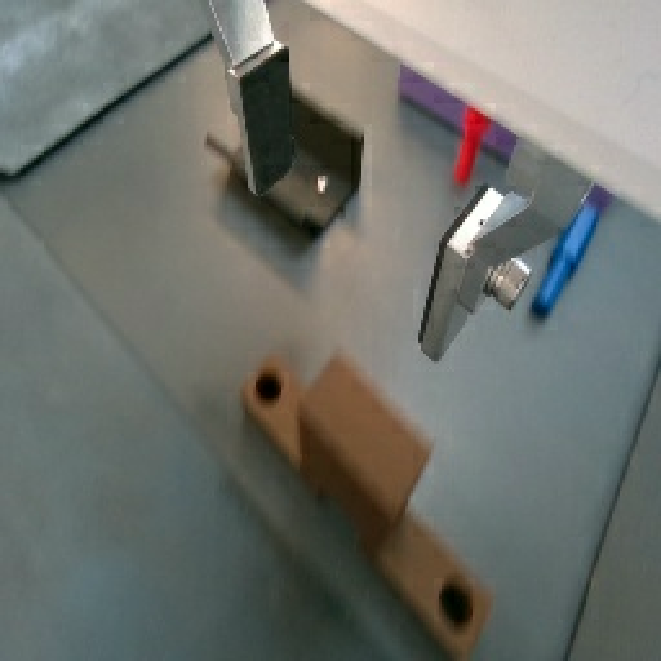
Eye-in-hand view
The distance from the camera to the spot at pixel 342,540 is 26 cm.
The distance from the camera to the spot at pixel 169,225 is 37 cm.
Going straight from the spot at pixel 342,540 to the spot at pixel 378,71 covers 40 cm.
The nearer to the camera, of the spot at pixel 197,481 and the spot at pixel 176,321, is the spot at pixel 197,481.
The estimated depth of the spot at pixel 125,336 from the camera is 33 cm.
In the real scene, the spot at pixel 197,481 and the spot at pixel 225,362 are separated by 8 cm, point to point.
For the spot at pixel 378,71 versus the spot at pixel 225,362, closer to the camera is the spot at pixel 225,362.
